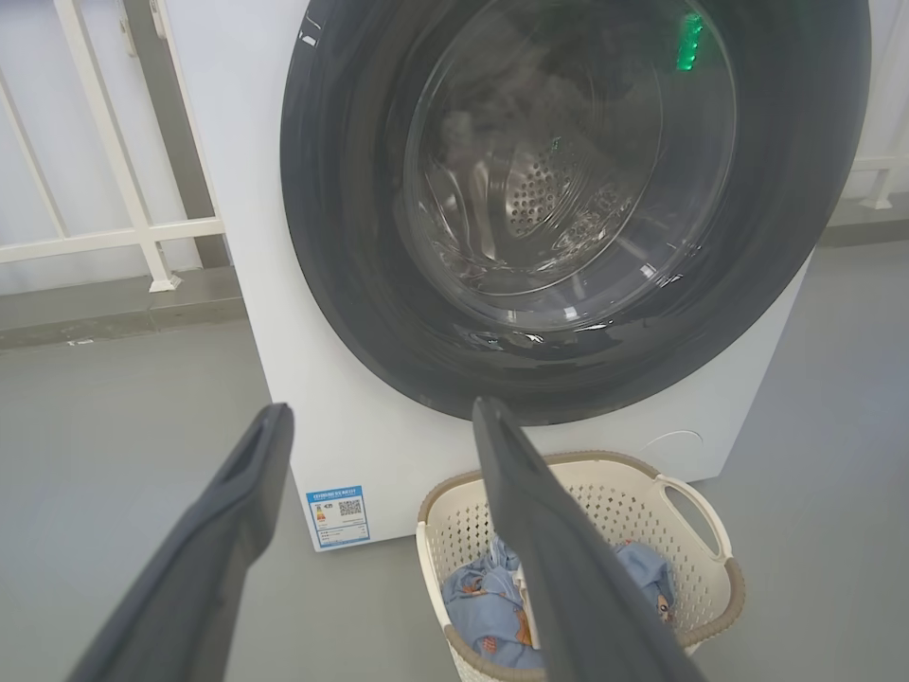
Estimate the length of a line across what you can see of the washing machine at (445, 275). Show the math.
Physical size ≈ 50.3 cm
Opposite edges: (238, 275), (802, 275)
Size in pixels = 802 - 238 = 564 px
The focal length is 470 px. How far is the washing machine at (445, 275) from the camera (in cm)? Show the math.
Distance = focal length · physical size / size in pixels = 470 · 50.3 / 564 = 41.9 cm
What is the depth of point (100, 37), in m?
0.809
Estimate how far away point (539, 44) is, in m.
0.363
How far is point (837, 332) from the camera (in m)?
0.935
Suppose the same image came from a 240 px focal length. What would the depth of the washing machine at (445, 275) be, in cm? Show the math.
Distance = focal length · physical size / size in pixels = 240 · 50.3 / 564 = 21.4 cm
